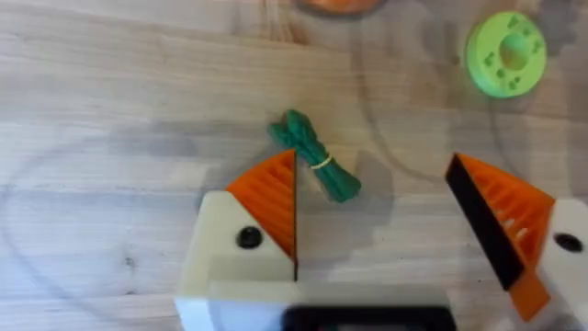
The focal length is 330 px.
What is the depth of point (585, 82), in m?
0.404
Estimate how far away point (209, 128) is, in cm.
28.9
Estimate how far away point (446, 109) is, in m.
0.351
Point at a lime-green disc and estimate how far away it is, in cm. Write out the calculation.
Location: (505, 49)
Endpoints: (466, 54), (546, 54)
Span in pixels = 546 − 466 = 80 px
Real span ≈ 9.0 cm
Depth = focal length × real span / span in pixels = 330 × 9.0 / 80 = 37.1 cm
